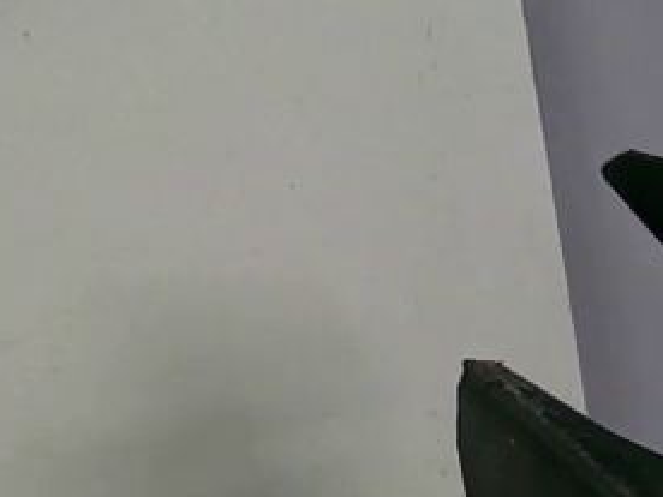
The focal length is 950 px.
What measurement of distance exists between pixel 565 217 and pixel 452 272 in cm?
22.6

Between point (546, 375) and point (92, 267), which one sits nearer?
point (92, 267)

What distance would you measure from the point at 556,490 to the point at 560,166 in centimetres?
76.8

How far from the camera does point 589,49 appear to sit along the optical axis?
2.751ft

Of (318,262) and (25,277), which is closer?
(25,277)

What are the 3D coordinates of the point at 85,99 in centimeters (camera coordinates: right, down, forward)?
(-11.1, -6.7, 41.9)

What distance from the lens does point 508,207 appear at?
743mm

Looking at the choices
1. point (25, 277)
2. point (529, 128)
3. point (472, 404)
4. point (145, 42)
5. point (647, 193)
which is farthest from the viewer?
point (529, 128)

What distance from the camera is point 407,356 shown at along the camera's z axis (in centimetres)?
59.5

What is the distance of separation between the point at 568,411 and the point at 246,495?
36.1 centimetres

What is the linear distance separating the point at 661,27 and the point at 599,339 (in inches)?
10.31

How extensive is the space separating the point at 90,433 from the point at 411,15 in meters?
0.403

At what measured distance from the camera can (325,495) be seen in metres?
0.508

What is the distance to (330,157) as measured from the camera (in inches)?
22.21

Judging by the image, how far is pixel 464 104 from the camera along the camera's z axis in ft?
2.336

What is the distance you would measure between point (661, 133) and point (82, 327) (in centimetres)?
56.7

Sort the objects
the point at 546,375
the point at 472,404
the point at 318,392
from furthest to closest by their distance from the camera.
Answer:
the point at 546,375 > the point at 318,392 > the point at 472,404

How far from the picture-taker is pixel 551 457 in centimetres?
10.9

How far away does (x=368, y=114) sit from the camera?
1.983 ft

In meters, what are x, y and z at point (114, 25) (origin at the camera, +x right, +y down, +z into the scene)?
(-0.103, -0.106, 0.441)

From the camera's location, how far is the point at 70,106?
412 mm

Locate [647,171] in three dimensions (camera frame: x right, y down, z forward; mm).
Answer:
(85, -21, 267)

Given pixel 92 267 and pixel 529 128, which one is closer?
pixel 92 267
